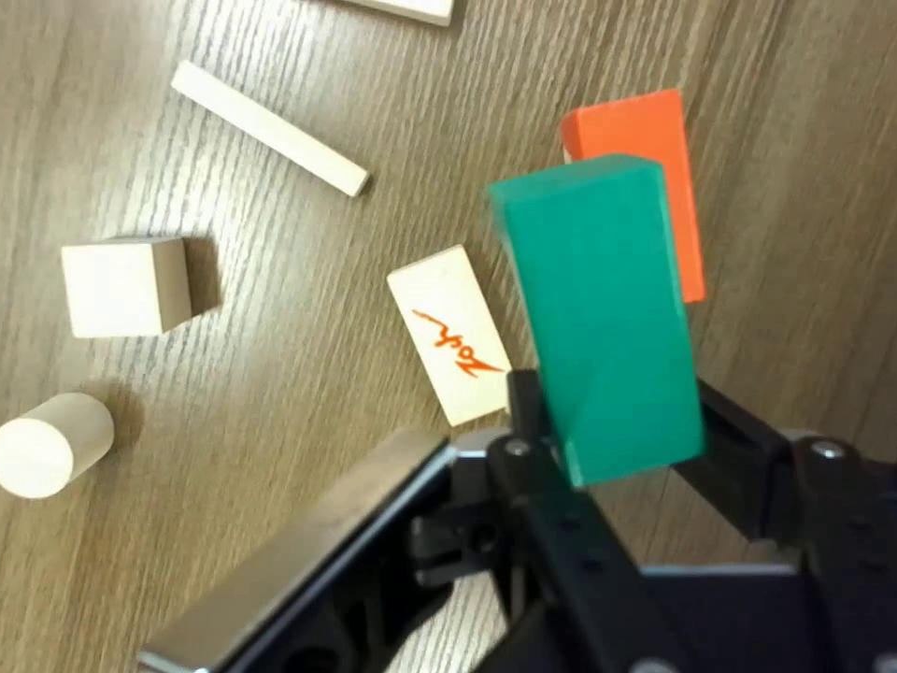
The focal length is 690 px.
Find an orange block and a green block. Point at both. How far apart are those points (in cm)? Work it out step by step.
Orange block: pixel (633, 126), depth ≈ 18.9 cm
Green block: pixel (601, 308), depth ≈ 13.2 cm
Difference across the image ≈ 5.5 cm
Depth difference = 18.9 − 13.2 = 5.7 cm
Straight-line distance = √(difference across the image² + depth difference²) = √(5.5² + 5.7²) = 7.9 cm
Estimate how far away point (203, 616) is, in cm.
8.2
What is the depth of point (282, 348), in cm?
25.7
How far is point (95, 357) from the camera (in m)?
0.25
